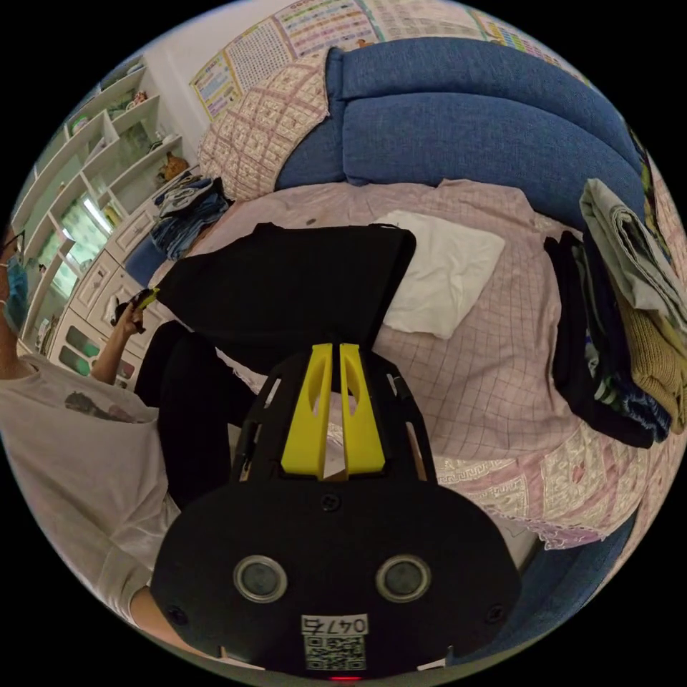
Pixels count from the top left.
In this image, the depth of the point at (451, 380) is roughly 0.334 meters.
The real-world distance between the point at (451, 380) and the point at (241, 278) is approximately 0.705 meters.
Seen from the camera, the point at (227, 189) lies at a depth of 1.114 meters.
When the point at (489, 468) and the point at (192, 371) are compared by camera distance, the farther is the point at (192, 371).
